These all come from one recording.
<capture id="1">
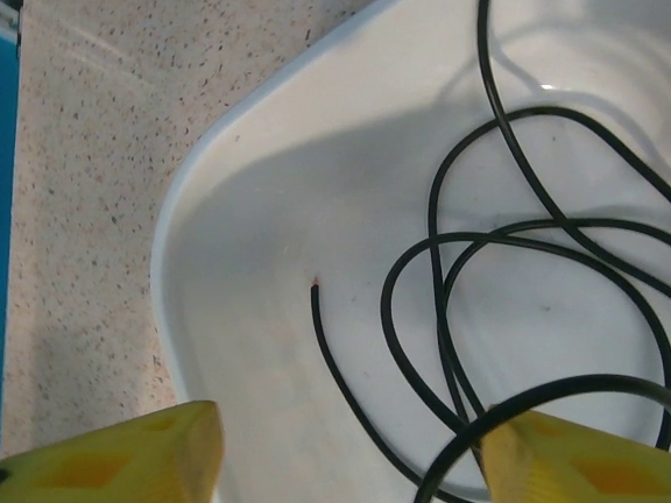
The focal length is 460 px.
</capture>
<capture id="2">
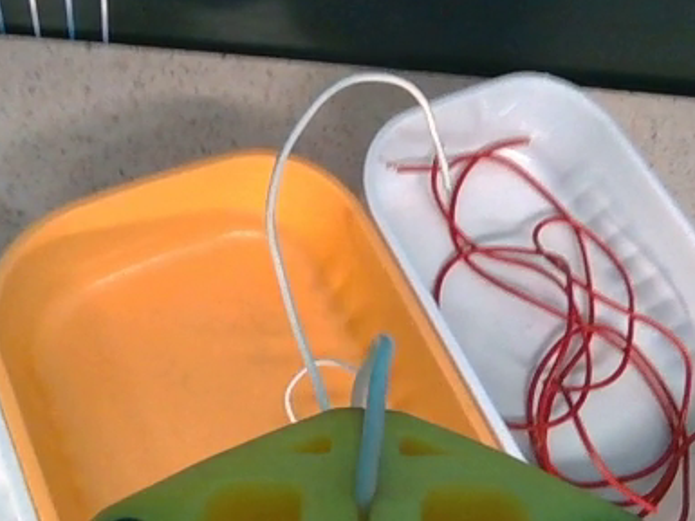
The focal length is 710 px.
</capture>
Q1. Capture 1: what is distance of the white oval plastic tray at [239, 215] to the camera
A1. 156 millimeters or so.

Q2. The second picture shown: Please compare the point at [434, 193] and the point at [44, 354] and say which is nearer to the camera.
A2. The point at [44, 354] is closer.

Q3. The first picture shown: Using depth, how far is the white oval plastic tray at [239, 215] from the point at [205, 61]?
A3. About 115 millimeters apart.

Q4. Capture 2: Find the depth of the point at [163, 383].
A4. I'd estimate 332 millimeters.

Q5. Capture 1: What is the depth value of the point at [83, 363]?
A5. That's 243 millimeters.

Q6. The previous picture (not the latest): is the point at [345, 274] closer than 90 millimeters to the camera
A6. No

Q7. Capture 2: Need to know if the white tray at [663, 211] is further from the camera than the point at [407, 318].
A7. Yes

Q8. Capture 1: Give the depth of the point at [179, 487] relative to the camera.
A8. 74 millimeters, roughly.

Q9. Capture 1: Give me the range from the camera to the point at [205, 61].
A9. I'd say 229 millimeters.

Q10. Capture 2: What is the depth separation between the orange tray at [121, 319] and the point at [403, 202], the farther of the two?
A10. The gap is 61 millimeters.

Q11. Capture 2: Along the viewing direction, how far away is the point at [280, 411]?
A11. The camera is 342 millimeters from the point at [280, 411].

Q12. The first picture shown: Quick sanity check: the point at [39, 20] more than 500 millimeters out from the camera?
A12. No

